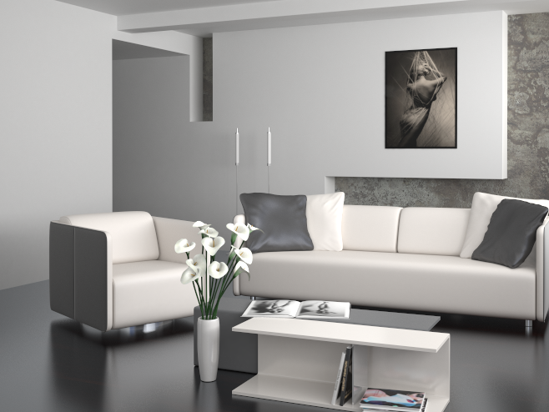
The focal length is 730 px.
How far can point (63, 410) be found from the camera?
11.0 feet

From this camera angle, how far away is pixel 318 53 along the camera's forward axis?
7796mm

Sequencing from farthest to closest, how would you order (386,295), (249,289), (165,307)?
(249,289) > (386,295) > (165,307)

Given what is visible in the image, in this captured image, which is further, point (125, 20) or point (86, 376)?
point (125, 20)

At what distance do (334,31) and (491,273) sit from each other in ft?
12.4

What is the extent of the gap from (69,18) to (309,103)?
103 inches

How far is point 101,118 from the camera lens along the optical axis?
23.6 feet

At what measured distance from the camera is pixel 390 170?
7525mm

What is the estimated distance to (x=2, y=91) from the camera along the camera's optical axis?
240 inches

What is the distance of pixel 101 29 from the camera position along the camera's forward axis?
713 cm

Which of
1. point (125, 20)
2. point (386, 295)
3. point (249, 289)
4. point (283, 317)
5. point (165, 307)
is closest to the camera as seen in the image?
point (283, 317)

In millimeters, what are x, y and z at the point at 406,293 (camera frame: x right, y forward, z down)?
(903, 5034, 591)

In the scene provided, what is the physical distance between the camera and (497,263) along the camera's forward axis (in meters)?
4.96

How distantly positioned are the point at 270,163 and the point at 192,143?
1239mm

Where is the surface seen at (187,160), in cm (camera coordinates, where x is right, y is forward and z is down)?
(-102, 863, -54)

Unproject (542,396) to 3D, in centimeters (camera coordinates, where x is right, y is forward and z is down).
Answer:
(126, 347, 89)

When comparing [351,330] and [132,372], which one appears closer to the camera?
[351,330]

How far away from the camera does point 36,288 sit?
20.5 ft

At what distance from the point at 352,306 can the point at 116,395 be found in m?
2.33

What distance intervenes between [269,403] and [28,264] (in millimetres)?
3702

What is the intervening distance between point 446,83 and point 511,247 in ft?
9.09

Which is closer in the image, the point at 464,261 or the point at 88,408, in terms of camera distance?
the point at 88,408

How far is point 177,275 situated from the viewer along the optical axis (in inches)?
189
